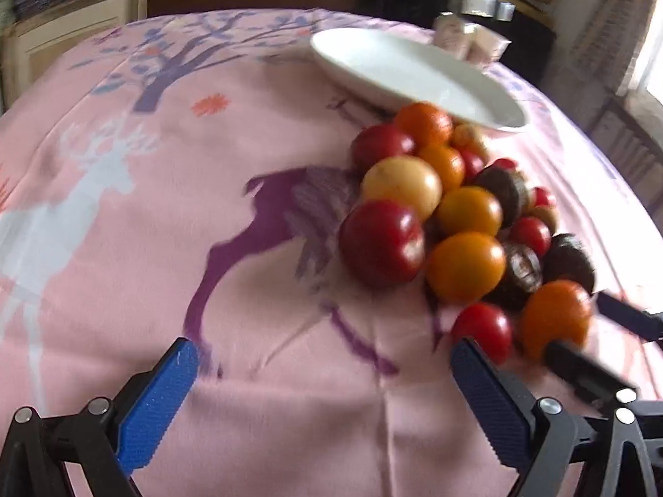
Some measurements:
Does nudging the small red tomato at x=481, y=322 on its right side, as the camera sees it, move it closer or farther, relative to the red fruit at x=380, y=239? Closer.
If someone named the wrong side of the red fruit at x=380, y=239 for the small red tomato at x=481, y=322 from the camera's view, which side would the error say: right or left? Left.
